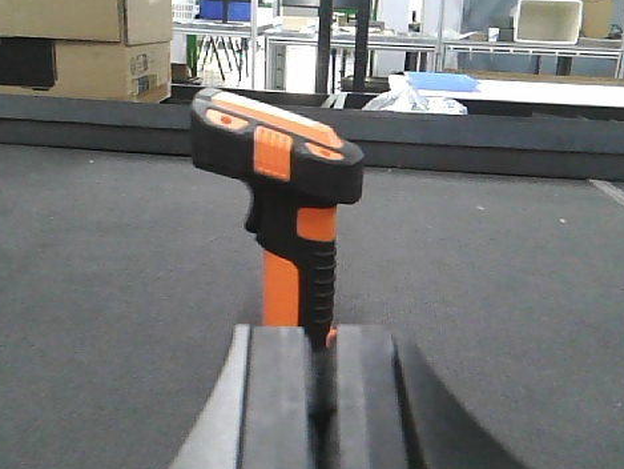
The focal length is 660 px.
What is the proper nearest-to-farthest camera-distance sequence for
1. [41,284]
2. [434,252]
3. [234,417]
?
1. [234,417]
2. [41,284]
3. [434,252]

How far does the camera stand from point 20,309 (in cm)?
53.4

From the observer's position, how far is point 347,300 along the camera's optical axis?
0.564 m

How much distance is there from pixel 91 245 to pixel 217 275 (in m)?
0.147

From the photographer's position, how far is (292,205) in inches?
15.14

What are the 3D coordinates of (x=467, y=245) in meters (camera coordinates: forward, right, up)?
(0.689, 0.162, -0.012)

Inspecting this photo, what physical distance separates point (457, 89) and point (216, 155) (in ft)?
6.287

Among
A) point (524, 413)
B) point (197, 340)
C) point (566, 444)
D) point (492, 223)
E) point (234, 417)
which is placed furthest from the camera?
point (492, 223)

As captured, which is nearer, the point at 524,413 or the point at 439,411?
the point at 439,411

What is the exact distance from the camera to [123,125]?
101.3 cm

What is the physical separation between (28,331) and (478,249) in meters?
0.425

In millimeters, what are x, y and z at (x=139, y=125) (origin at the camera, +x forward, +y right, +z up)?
(1010, -264, 166)

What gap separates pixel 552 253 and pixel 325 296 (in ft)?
1.175

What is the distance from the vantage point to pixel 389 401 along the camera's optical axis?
3.79 inches

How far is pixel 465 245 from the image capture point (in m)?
0.689

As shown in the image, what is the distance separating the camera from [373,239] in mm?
704

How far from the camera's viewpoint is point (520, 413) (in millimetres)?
420

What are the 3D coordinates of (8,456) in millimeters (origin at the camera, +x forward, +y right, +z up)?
(374, -165, -120)

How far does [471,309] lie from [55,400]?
321mm

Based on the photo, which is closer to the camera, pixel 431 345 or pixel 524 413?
pixel 524 413

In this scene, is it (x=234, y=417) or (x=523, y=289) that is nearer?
(x=234, y=417)

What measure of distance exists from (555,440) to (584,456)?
0.018m

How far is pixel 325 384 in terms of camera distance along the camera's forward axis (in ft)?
0.324
